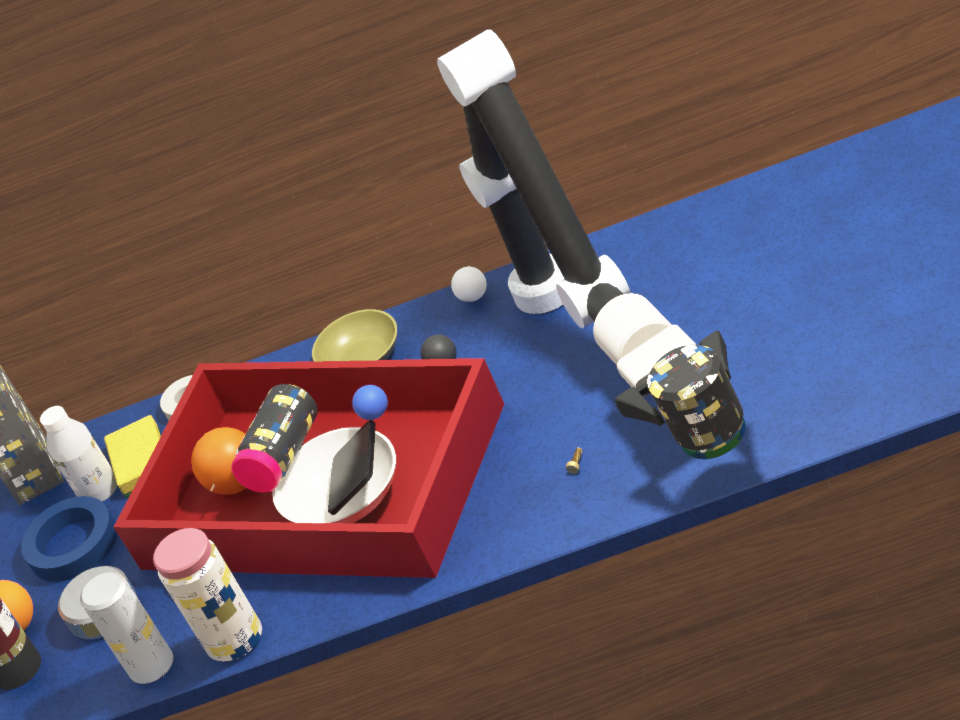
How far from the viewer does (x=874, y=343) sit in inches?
99.44

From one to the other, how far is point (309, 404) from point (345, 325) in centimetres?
20.4

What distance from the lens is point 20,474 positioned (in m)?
2.78

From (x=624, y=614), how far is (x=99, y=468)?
959mm

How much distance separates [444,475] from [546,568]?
155 mm

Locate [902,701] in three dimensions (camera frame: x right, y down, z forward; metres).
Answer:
(0.571, 0.462, 3.109)

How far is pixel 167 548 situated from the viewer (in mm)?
2424

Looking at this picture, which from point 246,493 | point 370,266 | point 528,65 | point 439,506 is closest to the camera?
point 439,506

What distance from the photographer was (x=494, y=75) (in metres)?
2.42

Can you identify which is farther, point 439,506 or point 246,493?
point 246,493

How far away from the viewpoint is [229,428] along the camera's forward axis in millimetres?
2662

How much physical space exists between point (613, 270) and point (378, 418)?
355mm

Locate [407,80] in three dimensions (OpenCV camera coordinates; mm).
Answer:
(-145, -558, 4592)

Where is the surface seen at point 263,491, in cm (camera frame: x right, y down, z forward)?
(-24.4, 14.8, 259.4)

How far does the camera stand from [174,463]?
2.69m

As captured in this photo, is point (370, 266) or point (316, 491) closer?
point (316, 491)

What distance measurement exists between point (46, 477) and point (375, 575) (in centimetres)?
50.7

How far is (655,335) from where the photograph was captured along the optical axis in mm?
2447

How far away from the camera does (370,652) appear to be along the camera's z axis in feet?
11.46

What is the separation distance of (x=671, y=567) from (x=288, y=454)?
3.250ft

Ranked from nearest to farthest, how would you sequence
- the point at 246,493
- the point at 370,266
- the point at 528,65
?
the point at 246,493 → the point at 370,266 → the point at 528,65

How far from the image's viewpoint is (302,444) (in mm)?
2710
